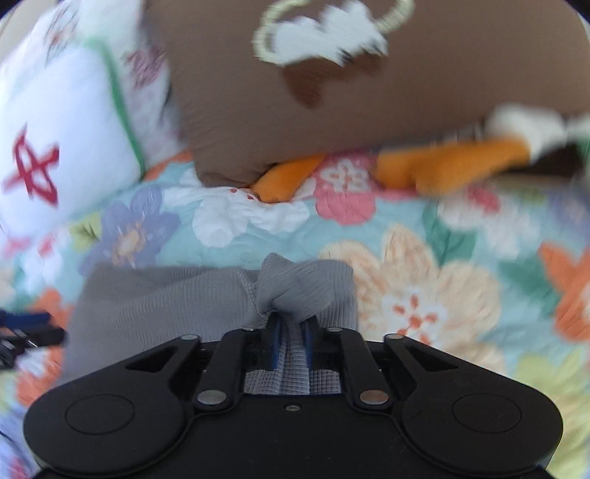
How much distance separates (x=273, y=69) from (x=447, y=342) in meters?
0.27

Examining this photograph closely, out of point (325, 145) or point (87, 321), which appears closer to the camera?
point (87, 321)

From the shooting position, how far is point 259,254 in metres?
0.22

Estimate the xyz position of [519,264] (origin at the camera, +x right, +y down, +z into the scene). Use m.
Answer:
(0.208, 0.008, 0.190)

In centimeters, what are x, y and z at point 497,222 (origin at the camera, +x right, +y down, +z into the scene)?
(20.6, -3.3, 21.9)

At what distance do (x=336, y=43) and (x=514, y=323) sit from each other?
27.9 centimetres

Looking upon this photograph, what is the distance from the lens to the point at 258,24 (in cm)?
18.9

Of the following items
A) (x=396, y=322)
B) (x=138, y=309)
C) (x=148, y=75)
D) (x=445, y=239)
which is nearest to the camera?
(x=138, y=309)

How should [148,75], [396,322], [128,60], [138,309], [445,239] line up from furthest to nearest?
[148,75], [128,60], [445,239], [396,322], [138,309]

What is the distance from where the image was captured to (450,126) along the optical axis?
0.24 meters

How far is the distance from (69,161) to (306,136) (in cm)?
30.7

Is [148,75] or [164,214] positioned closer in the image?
[164,214]

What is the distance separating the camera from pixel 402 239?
22.2 cm

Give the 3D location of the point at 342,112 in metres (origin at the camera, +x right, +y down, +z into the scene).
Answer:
(0.047, -0.136, 0.234)

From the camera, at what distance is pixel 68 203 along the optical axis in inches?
11.25

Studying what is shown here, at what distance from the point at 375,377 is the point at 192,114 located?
30.9 cm

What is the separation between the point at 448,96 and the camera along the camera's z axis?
212mm

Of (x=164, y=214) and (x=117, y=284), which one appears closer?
(x=117, y=284)

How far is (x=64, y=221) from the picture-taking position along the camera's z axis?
11.76 inches

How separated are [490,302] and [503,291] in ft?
0.06

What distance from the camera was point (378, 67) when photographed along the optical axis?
19.9 centimetres

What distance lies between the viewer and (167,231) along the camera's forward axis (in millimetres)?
246
